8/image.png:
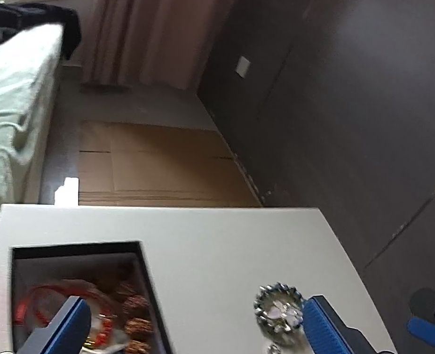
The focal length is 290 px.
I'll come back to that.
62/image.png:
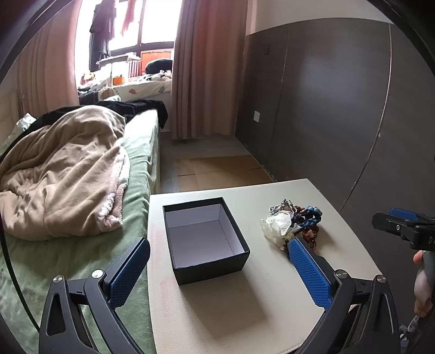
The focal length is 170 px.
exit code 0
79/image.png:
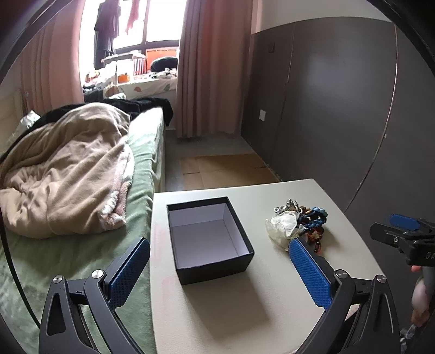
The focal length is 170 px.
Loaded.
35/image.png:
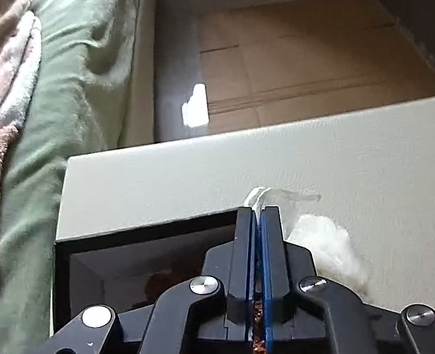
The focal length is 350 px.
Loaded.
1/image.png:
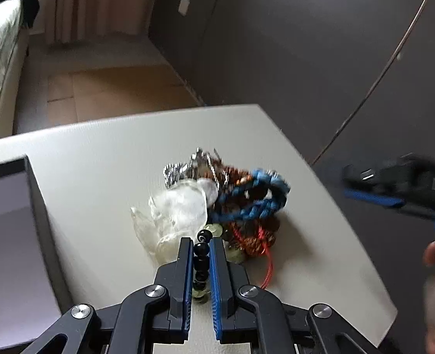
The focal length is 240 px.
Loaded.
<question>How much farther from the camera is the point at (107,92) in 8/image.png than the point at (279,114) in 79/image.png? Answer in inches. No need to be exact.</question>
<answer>15 inches</answer>
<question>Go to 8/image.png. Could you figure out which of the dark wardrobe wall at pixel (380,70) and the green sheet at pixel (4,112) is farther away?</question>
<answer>the dark wardrobe wall</answer>
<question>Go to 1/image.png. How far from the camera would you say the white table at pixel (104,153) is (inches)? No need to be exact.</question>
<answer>roughly 8 inches</answer>
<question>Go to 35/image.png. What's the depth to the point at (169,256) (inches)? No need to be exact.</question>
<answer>roughly 7 inches</answer>
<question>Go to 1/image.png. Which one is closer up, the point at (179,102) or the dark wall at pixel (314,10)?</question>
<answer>the dark wall at pixel (314,10)</answer>
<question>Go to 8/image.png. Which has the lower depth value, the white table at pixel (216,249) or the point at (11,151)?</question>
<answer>the white table at pixel (216,249)</answer>
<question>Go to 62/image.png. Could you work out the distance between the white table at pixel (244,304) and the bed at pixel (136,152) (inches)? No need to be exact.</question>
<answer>roughly 22 inches</answer>
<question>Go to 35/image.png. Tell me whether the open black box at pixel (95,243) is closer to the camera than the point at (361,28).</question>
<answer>yes</answer>
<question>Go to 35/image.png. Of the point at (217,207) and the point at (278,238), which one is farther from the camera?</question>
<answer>the point at (217,207)</answer>
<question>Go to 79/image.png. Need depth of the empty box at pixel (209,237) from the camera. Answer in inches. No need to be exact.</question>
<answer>roughly 11 inches</answer>
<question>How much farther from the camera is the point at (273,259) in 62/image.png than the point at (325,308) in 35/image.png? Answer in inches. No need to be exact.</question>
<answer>7 inches</answer>
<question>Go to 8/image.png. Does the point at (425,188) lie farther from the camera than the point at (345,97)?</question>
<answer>no</answer>
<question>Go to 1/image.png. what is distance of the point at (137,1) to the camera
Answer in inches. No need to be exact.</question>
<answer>roughly 43 inches</answer>
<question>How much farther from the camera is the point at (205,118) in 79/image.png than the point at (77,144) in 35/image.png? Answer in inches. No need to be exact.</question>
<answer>48 inches</answer>
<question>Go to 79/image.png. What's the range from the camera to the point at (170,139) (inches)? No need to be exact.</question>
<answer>roughly 64 inches</answer>
